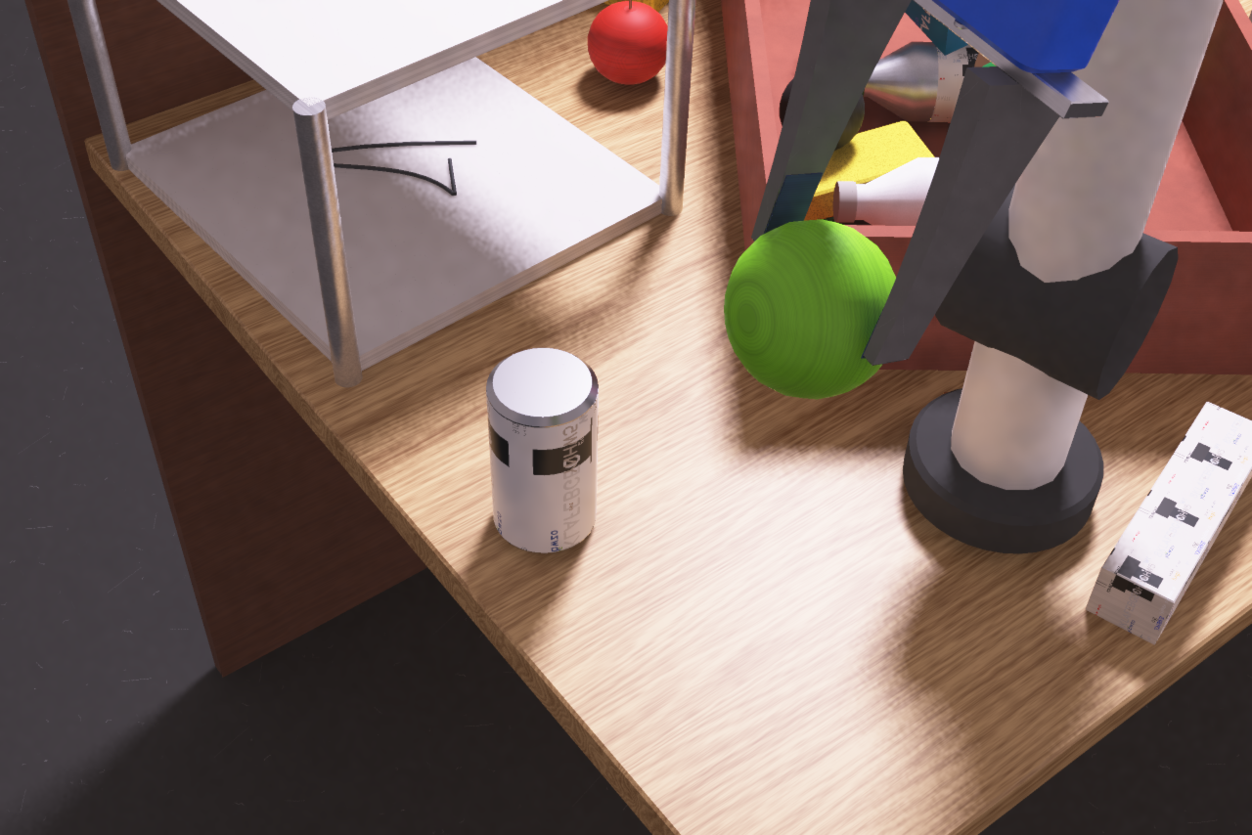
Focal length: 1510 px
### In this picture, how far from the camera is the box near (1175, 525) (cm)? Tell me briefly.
It's about 92.6 cm away.

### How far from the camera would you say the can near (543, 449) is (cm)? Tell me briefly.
About 88.0 cm.

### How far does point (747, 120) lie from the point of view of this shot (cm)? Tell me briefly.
The camera is 116.3 cm from point (747, 120).

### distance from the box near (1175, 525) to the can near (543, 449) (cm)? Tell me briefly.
~39.0 cm

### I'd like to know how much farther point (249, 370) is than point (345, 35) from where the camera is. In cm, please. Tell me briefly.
I'd say 56.3 cm.

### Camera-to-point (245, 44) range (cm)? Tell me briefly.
It's roughly 94.6 cm from the lens.

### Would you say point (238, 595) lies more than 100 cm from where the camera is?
Yes

